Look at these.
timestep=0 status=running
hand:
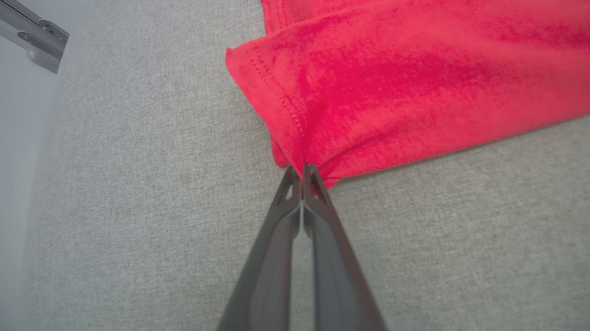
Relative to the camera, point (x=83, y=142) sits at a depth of 18.6 cm.
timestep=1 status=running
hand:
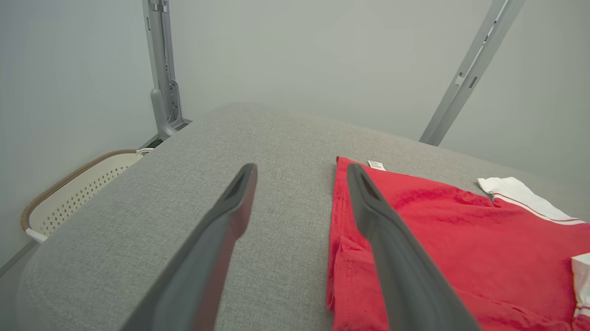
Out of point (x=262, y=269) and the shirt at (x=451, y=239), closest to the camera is point (x=262, y=269).
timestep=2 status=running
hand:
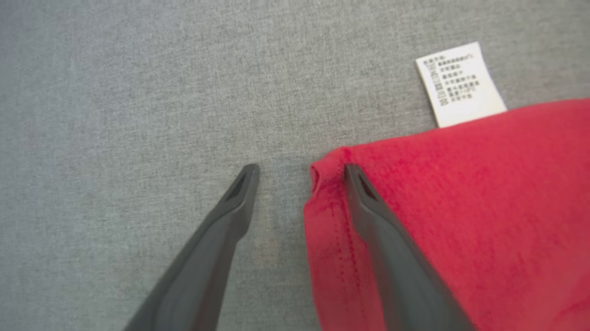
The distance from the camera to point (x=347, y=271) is 9.4 cm.
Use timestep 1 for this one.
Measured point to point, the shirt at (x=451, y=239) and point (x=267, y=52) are 73.1 cm apart.
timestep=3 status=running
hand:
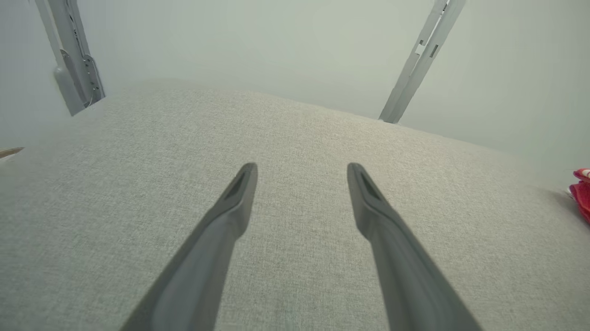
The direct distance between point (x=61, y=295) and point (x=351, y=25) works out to 72.4 cm.
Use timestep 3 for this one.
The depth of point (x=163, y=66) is 70.3 cm.
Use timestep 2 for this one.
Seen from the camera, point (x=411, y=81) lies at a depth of 9.5 cm.
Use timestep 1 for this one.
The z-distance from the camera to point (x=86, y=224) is 23.3 cm.
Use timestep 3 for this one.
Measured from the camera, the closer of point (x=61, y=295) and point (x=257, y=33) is point (x=61, y=295).
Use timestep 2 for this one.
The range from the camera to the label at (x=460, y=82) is 9.1 cm.
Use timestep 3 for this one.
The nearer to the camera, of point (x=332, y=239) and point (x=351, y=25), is point (x=332, y=239).
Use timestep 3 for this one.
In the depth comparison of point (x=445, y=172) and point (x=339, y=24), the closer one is point (x=445, y=172).
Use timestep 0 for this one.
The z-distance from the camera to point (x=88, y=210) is 16.4 cm.
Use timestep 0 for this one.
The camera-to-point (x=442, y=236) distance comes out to 11.1 cm.
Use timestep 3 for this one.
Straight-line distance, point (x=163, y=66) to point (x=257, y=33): 32.5 cm.
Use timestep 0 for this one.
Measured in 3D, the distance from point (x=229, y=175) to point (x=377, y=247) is 9.4 cm.
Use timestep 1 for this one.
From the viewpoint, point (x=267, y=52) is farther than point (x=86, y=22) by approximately 29.3 cm.
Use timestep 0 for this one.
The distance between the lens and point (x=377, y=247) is 11.6 cm.
